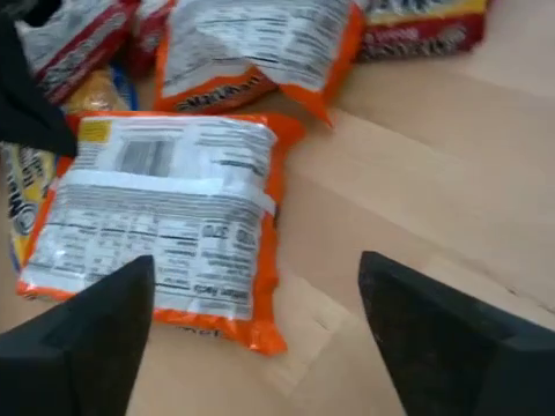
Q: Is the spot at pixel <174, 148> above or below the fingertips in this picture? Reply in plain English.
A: In the picture, the spot at pixel <174, 148> is above the fingertips.
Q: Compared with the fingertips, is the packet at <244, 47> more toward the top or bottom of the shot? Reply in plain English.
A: The packet at <244, 47> is closer to the top edge than the fingertips.
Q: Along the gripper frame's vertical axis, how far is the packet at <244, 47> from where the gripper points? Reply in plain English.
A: It's 7 centimeters up in the gripper's frame.
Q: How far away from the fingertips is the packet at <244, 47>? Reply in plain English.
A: roughly 14 centimeters
